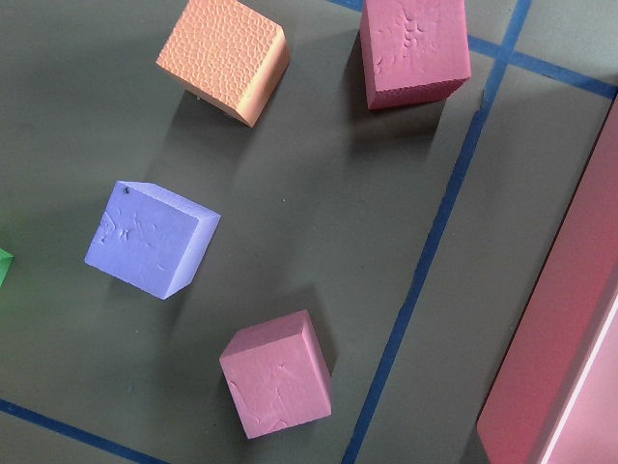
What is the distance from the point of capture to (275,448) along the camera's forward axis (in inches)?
14.24

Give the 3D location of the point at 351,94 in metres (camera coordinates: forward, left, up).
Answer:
(0.340, -0.032, 0.104)

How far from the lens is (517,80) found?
334 mm

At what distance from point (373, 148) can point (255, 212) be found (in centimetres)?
10.4

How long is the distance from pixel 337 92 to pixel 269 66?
0.06 metres

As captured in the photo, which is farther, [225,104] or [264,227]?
[264,227]

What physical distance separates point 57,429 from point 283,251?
24.1 cm

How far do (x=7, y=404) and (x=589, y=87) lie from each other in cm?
52.6

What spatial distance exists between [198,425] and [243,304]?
0.11 m

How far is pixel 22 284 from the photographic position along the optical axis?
36.2cm

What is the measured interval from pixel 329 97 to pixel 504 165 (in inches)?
5.61

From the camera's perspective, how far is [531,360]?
12.14 inches

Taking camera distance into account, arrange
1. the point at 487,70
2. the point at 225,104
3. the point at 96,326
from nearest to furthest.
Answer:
the point at 225,104
the point at 487,70
the point at 96,326

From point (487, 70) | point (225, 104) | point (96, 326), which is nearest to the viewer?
point (225, 104)

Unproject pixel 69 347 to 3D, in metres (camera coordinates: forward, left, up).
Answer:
(0.364, 0.197, -0.095)

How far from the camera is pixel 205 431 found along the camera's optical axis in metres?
0.36

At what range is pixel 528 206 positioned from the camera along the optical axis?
340 millimetres

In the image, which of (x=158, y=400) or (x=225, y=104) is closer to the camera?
(x=225, y=104)

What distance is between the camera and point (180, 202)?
12.65 inches

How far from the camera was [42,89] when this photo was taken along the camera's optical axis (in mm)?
350

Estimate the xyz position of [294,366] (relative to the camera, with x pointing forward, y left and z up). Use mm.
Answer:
(298, 11, -91)

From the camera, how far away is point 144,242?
0.29 metres

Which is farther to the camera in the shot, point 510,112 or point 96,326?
point 96,326
